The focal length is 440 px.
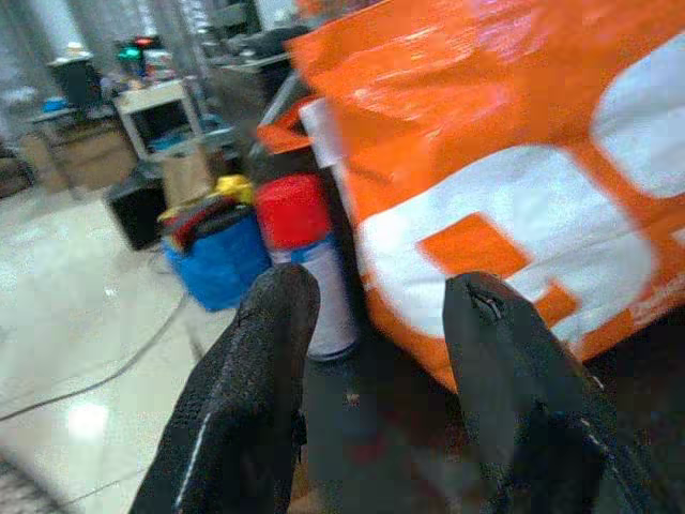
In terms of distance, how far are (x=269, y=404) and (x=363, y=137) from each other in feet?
0.882

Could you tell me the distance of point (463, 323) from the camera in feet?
0.290

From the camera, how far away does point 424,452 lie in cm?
34.9

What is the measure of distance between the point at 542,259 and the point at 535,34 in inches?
5.80

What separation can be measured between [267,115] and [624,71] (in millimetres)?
367

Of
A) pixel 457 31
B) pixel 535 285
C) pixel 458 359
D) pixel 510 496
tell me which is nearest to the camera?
pixel 510 496

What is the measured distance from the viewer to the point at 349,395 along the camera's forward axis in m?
0.405

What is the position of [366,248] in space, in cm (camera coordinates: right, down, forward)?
(1.7, -0.7, 36.2)

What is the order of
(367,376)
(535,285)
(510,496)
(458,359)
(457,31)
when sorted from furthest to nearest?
(367,376) → (535,285) → (457,31) → (458,359) → (510,496)

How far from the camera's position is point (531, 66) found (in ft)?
0.859

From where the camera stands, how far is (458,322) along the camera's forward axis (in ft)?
0.305

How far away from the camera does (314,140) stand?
0.328m

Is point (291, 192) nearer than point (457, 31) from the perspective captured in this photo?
No

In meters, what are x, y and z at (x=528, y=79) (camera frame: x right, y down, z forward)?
(0.111, -0.108, 0.264)

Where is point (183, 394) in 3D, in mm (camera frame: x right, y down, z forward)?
(-25, 21, 66)

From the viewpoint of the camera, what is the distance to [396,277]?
13.35 inches

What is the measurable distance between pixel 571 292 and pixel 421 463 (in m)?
0.176

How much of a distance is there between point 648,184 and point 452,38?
177 millimetres

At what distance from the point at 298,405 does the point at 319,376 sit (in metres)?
0.370

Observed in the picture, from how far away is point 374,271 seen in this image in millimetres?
366

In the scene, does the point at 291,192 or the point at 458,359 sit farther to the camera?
the point at 291,192

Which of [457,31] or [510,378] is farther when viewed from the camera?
[457,31]

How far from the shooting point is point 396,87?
0.281 meters
